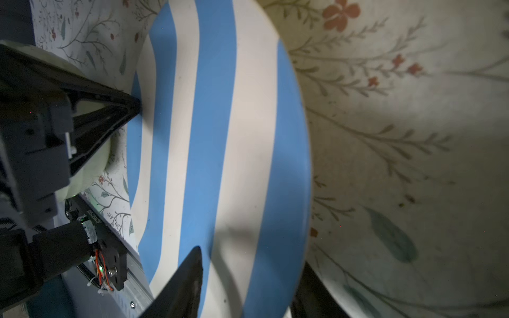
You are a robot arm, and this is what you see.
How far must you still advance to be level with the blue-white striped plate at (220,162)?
2.5 cm more.
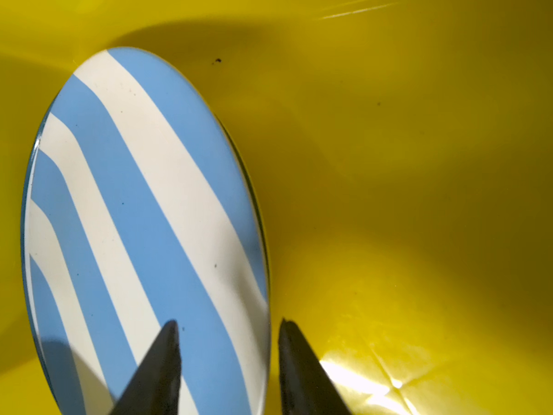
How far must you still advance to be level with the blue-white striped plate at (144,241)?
5.0 cm more.
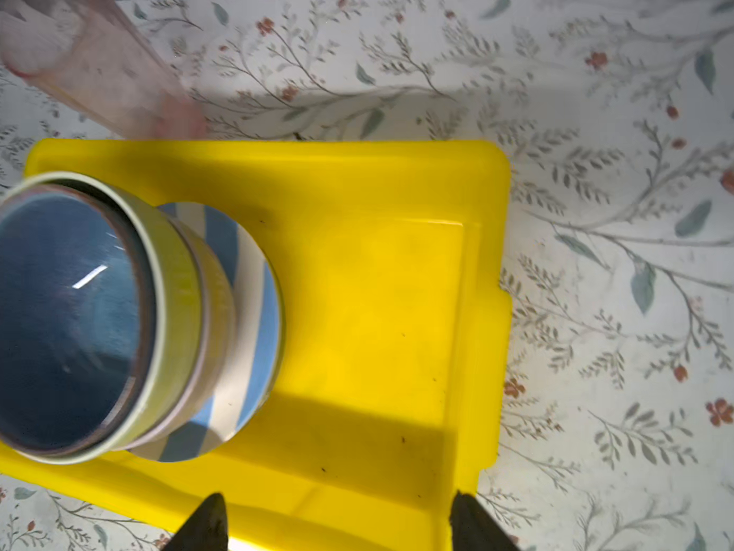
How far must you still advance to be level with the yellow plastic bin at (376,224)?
24.4 cm more.
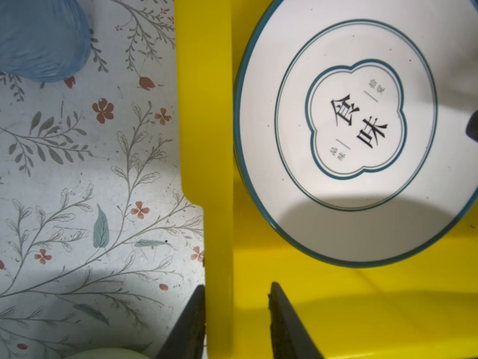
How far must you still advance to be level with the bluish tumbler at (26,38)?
6.8 cm more.
